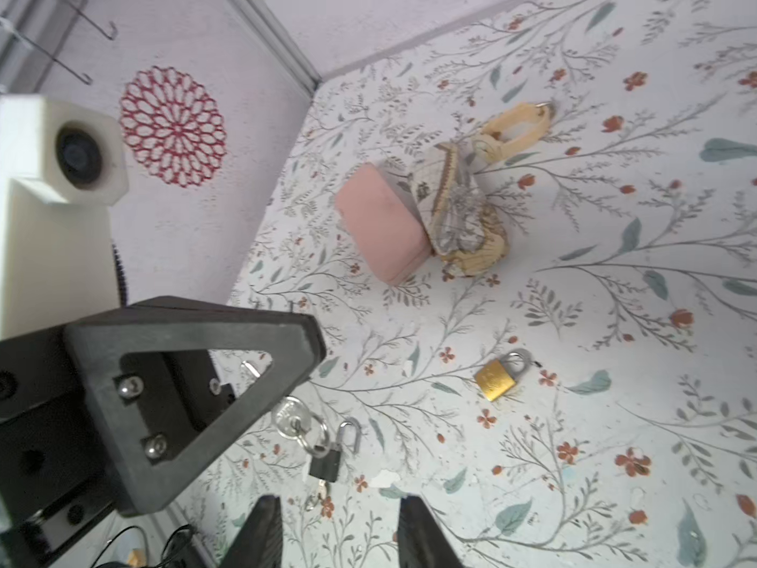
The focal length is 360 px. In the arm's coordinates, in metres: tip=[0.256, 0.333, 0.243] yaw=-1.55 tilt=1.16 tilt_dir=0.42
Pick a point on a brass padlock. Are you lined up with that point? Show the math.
Brass padlock: at (495, 381)
Spot straight below the gripper: (558, 530)
Offset right in the picture ≈ -0.014 m
Offset up in the picture ≈ 0.097 m
Picture right, in the arm's axes = (cos(yaw), sin(yaw)) = (cos(-1.55), sin(-1.55)) = (0.021, -1.000)
Picture up, in the arm's axes = (-sin(yaw), cos(yaw)) = (1.000, 0.021)
Move = offset right × picture right + offset up × picture up = -0.014 × (0.021, -1.000) + 0.097 × (1.000, 0.021) = (0.097, 0.016) m
New position = tip + move = (0.256, 0.333) + (0.097, 0.016) = (0.353, 0.349) m
Distance to move = √(0.097² + 0.016²) = 0.098 m
Lined up (within 0.02 m)? 0.098 ≥ 0.02, so no
